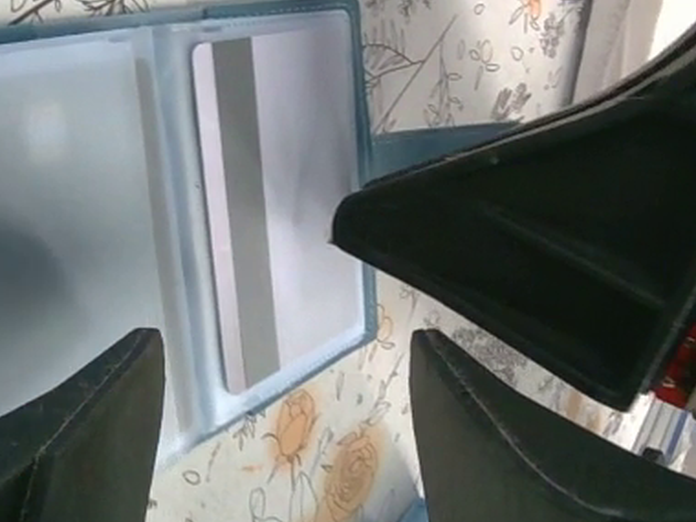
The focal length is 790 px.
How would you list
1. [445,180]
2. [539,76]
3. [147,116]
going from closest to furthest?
[147,116] → [445,180] → [539,76]

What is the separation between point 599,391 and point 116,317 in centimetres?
10.4

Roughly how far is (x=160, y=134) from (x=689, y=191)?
0.365ft

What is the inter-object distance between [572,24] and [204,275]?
0.229 metres

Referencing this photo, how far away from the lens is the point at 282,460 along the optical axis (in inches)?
9.04

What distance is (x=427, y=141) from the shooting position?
0.790ft

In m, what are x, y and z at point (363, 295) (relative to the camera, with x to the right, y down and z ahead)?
(0.004, 0.010, 0.239)

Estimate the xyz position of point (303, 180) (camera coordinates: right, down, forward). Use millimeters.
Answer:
(-12, -21, 204)

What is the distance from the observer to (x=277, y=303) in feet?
0.670

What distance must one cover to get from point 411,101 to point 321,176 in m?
0.057

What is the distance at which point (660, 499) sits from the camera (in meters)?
0.068

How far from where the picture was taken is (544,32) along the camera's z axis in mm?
318

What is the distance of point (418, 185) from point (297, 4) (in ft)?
0.191

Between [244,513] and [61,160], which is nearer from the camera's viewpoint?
[61,160]

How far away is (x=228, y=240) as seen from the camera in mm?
185

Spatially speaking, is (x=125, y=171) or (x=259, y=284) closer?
(x=125, y=171)

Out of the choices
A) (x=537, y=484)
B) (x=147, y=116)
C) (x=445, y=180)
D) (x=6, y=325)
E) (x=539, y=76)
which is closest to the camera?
(x=537, y=484)

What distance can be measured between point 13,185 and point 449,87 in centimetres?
16.8

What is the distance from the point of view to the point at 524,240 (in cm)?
18.0

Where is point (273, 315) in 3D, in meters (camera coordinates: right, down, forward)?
(-0.020, 0.014, 0.204)

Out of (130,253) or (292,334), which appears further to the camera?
(292,334)

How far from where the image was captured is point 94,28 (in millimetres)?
157

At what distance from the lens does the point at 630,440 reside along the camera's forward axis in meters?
0.498
